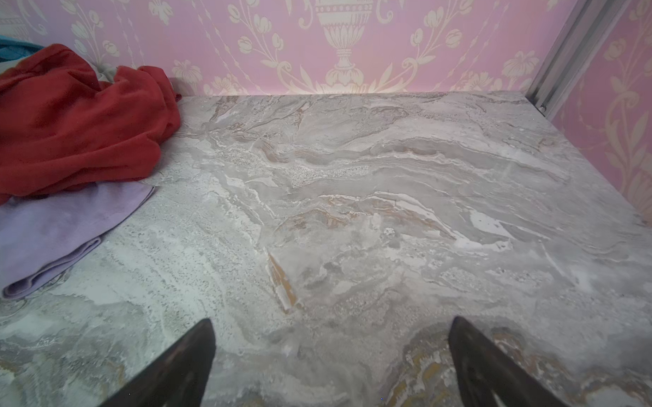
the surface at (294, 112) rearward offset from the surface at (273, 180): 3.5 inches
camera-to-surface at (91, 299) distance: 7.6 inches
closer one (the surface at (440, 249), the surface at (205, 179)): the surface at (440, 249)
the surface at (205, 179) / the surface at (273, 180) distance: 3.1 inches
